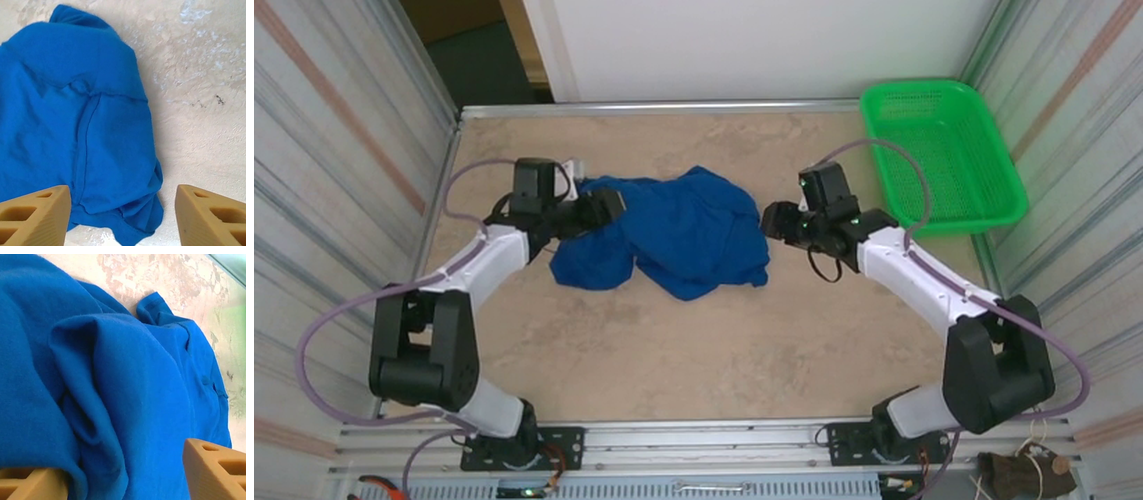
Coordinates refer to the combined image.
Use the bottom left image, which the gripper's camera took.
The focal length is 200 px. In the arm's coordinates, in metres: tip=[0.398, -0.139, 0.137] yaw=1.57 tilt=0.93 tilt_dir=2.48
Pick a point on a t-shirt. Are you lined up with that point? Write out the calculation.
T-shirt: pixel (116, 382)
Spot straight below the gripper: (125, 448)
Gap right in the image ≈ -0.008 m
Gap up in the image ≈ 0.030 m
Image right, in the arm's axes = (cos(yaw), sin(yaw)) = (cos(1.57), sin(1.57)) = (0.001, 1.000)
Image up, in the arm's axes = (-sin(yaw), cos(yaw)) = (-1.000, 0.001)
Move = gap right · image right + gap up · image up = -0.008 · (0.001, 1.000) + 0.030 · (-1.000, 0.001) = (-0.030, -0.008) m
Target = tip + move = (0.398, -0.139) + (-0.030, -0.008) = (0.368, -0.147) m
Distance to move = √((-0.030)² + (-0.008)²) = 0.031 m
Lined up (within 0.02 m)? 0.031 ≥ 0.02, so no
